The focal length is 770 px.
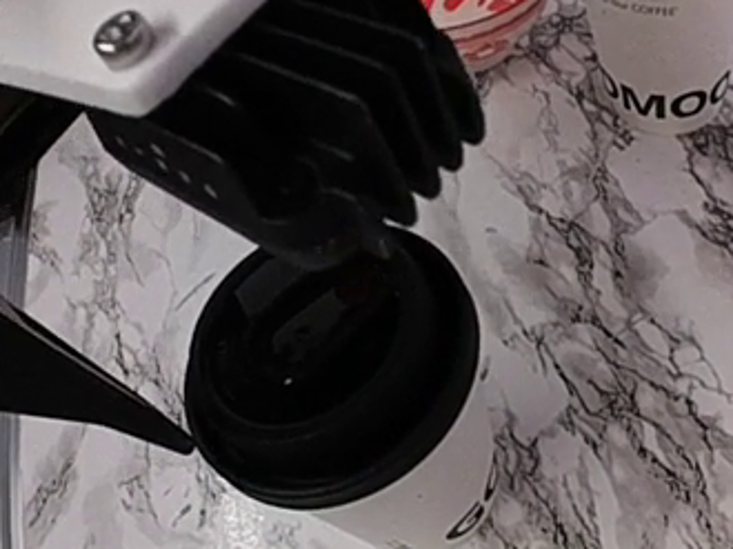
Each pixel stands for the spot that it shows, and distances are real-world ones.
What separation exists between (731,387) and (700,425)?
0.02 metres

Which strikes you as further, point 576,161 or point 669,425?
point 576,161

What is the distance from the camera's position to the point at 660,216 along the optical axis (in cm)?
33.9

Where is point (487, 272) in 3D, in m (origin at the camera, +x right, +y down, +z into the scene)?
(0.056, -0.001, 0.352)

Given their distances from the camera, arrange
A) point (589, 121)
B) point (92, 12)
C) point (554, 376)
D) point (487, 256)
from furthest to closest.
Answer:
point (589, 121), point (487, 256), point (554, 376), point (92, 12)

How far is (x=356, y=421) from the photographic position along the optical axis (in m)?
0.19

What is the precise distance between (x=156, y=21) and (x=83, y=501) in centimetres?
32.4

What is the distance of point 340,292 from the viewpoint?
0.676 feet

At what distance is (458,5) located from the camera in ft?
1.48

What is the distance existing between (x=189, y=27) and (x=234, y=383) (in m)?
0.14

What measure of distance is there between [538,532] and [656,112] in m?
0.21

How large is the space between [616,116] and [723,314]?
13.0 centimetres

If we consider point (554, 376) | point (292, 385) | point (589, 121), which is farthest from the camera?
point (589, 121)

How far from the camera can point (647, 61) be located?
0.32 metres

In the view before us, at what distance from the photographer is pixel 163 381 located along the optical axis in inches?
14.88

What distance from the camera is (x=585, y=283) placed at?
332mm

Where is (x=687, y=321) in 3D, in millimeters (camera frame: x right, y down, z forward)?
(136, 18, 305)

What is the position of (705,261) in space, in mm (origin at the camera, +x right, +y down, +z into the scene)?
(150, -8, 319)

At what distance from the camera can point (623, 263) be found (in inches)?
13.06

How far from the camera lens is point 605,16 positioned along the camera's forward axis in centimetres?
31.6

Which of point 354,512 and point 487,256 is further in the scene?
point 487,256

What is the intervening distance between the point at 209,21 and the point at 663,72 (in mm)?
293
